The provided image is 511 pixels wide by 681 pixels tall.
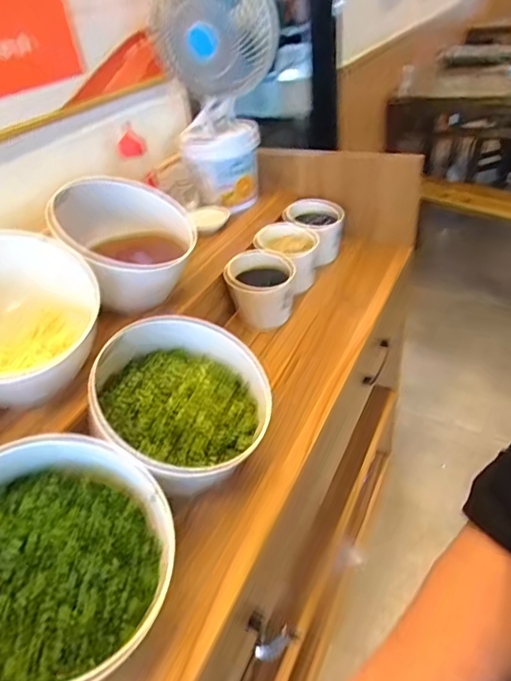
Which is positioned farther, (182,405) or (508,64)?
(508,64)

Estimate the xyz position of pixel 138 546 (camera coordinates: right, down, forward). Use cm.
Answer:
(-11.6, 20.4, 46.4)

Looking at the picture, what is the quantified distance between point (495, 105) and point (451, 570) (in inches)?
92.72

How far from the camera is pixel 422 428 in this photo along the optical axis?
1.64 meters

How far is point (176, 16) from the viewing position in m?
0.77

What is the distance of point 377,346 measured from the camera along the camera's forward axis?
0.91 metres

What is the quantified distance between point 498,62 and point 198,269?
187.4 cm

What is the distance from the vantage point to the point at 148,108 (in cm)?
97.3

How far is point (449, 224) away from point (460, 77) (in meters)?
0.74

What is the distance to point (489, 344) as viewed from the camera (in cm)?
176.0

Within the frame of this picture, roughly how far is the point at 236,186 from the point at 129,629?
813 millimetres

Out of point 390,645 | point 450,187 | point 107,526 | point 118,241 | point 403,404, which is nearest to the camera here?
point 390,645

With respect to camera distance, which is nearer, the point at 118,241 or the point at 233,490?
the point at 233,490

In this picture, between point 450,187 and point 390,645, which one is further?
point 450,187

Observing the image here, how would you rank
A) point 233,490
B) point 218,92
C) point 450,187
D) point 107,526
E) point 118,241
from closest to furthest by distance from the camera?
point 107,526 → point 233,490 → point 118,241 → point 218,92 → point 450,187

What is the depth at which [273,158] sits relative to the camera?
1073 millimetres

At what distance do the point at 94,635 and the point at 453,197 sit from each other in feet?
6.74

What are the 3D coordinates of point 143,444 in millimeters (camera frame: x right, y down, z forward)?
(-129, 120, 543)

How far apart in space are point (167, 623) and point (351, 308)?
1.908ft

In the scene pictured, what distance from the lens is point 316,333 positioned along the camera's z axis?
3.009 ft

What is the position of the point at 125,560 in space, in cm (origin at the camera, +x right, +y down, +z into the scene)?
(-12.4, 21.0, 44.8)

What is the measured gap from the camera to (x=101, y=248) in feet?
2.60

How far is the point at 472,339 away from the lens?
5.835ft
